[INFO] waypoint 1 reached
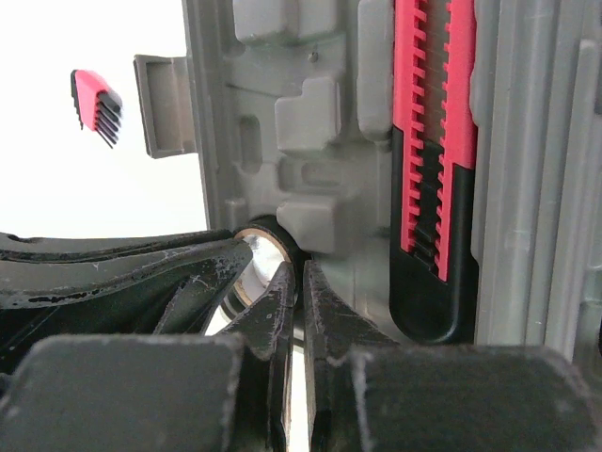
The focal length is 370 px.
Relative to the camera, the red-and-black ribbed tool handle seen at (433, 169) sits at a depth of 0.11 m.
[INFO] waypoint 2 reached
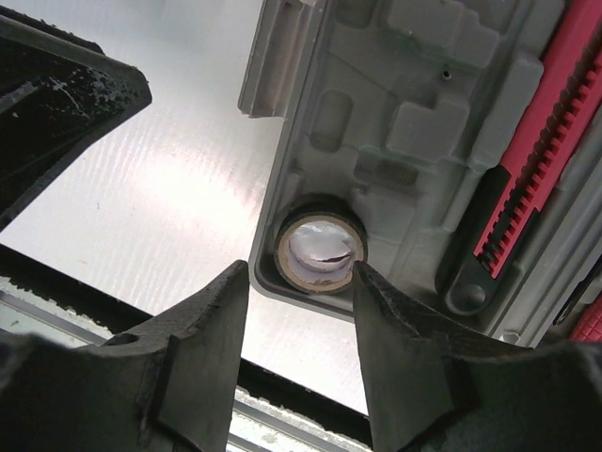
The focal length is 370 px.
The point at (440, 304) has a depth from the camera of 0.17 m.
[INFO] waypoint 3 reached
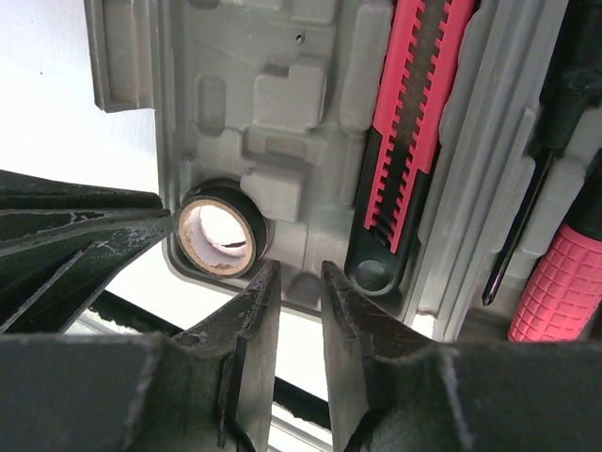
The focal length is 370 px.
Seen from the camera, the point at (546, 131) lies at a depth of 0.11 m.
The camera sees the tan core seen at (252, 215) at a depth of 0.16 m.
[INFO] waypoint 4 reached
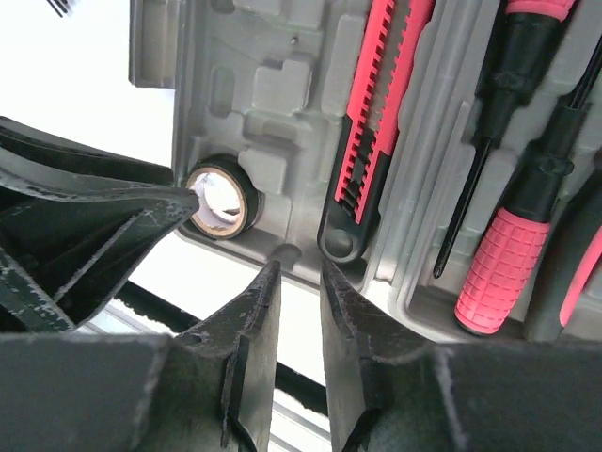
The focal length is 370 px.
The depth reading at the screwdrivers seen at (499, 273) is 0.15 m.
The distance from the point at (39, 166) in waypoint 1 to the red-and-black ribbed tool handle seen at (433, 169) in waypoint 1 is 0.37 m.
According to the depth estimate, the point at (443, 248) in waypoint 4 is 0.16 m from the camera.
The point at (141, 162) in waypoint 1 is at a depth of 0.24 m.
